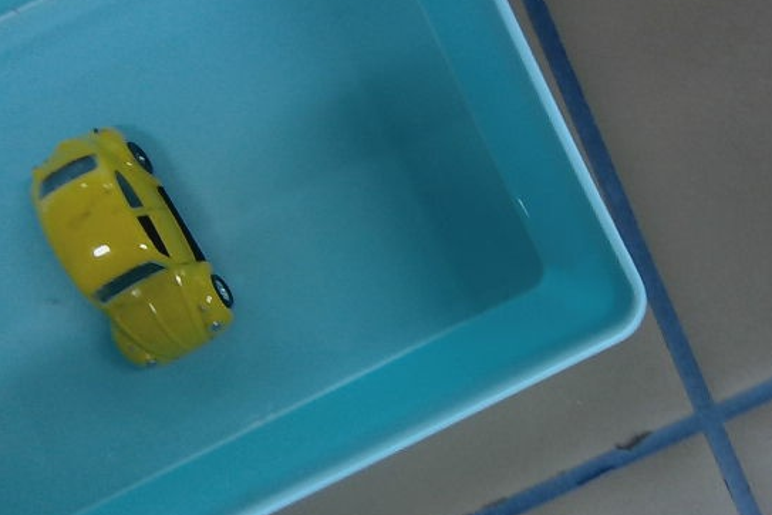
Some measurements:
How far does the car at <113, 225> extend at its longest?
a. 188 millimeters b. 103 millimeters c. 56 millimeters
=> b
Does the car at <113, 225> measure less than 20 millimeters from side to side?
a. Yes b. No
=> b
